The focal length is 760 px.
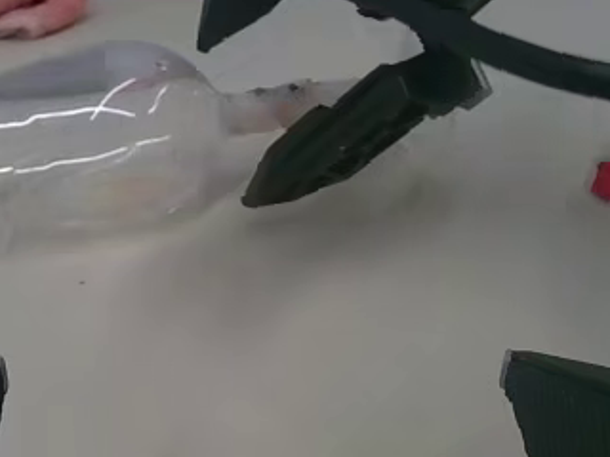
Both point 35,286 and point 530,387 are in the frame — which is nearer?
point 530,387

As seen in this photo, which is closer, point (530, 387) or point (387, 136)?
point (530, 387)

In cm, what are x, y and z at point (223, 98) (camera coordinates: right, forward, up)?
(-3.0, 27.7, 4.6)

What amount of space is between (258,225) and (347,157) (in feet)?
0.174

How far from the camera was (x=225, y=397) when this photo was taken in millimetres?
204

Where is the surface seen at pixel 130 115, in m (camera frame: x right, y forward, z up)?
(-0.062, 0.269, 0.040)

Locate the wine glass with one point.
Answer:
(101,134)

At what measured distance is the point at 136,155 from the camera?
275mm

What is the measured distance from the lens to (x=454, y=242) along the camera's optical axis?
0.269m

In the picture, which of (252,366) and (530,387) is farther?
(252,366)

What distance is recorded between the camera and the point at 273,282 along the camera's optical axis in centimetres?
25.4

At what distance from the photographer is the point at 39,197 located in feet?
0.915

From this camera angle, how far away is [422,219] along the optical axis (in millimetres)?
284

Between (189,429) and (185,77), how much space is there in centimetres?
13.5

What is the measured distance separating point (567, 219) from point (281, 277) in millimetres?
101

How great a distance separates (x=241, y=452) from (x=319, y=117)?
11.2 centimetres

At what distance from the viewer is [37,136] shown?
0.267 m

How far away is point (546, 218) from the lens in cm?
27.9
